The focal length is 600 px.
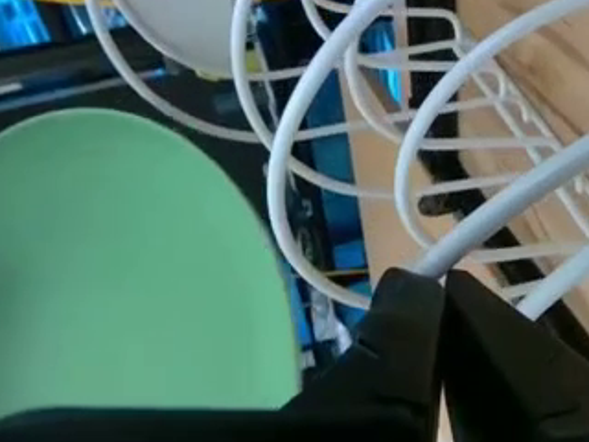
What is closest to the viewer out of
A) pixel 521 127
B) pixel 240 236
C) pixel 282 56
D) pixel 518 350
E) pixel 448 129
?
pixel 518 350

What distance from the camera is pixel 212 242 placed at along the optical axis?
12.56 inches

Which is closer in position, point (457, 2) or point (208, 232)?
point (208, 232)

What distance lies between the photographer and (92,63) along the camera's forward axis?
0.904 m

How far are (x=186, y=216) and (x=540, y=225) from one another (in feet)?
0.830

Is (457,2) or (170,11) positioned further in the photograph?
(457,2)

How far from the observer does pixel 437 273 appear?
105 mm

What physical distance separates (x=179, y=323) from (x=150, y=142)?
0.098m

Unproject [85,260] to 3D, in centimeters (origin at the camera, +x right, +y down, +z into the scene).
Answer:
(-11.7, 2.2, 36.1)

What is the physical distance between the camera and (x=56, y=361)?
368mm

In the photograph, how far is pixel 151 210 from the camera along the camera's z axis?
336mm

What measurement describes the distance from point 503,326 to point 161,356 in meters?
0.287

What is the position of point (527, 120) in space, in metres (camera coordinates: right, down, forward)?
(0.160, -0.069, 0.388)

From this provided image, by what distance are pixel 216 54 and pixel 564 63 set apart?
204mm

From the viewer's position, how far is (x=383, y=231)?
1.113 metres

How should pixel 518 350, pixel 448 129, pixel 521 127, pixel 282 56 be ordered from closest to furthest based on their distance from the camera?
pixel 518 350 < pixel 521 127 < pixel 448 129 < pixel 282 56

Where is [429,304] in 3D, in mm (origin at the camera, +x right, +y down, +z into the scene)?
(21, 13, 88)

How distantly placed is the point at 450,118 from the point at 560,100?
205 millimetres

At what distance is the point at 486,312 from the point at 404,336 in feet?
0.052

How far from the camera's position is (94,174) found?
0.342m

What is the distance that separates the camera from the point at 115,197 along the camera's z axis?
34.3 cm

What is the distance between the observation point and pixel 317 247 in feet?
7.517

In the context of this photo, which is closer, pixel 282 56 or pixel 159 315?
pixel 159 315
